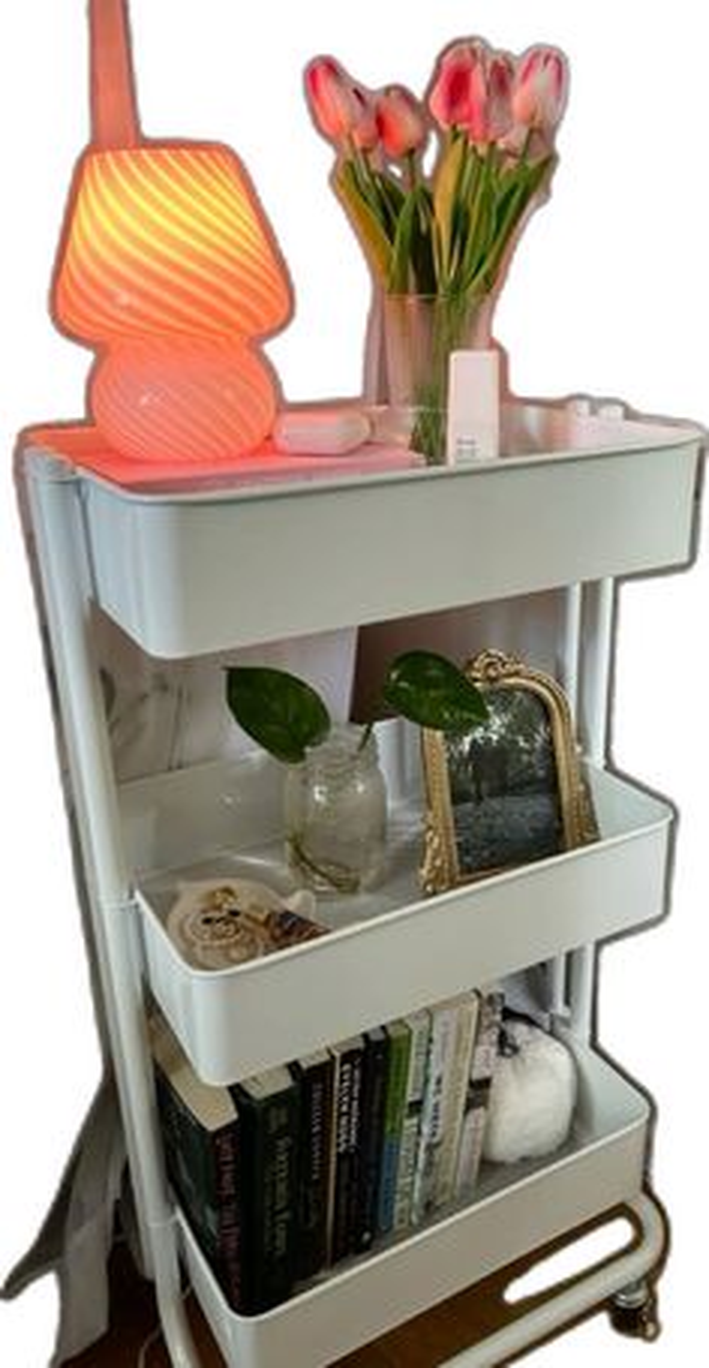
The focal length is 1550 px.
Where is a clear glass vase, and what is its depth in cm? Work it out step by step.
Pixel: (428, 362)
Opposite edges: (407, 443), (443, 296)
Apparent size = √((443 - 407)² + (443 - 296)²) = 151 px
True size ≈ 11.3 cm
Distance from the camera = focal length · true size / apparent size = 1550 · 11.3 / 151 = 116.0 cm
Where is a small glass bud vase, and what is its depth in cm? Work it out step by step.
Pixel: (337, 813)
Opposite edges: (331, 894), (343, 726)
Apparent size = √((343 - 331)² + (894 - 726)²) = 168 px
True size ≈ 13.3 cm
Distance from the camera = focal length · true size / apparent size = 1550 · 13.3 / 168 = 122.7 cm
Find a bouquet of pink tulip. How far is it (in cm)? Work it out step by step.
Pixel: (458, 190)
Opposite edges: (422, 449), (455, 43)
Apparent size = √((455 - 422)² + (449 - 43)²) = 407 px
True size ≈ 29.0 cm
Distance from the camera = focal length · true size / apparent size = 1550 · 29.0 / 407 = 110.4 cm
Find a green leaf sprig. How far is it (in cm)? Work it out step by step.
Pixel: (310, 720)
Opposite edges: (232, 711), (479, 693)
Apparent size = √((479 - 232)² + (711 - 693)²) = 248 px
True size ≈ 18.6 cm
Distance from the camera = focal length · true size / apparent size = 1550 · 18.6 / 248 = 116.3 cm
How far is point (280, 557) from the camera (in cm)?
98.0
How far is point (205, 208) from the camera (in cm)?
101.9
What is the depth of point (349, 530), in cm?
99.8
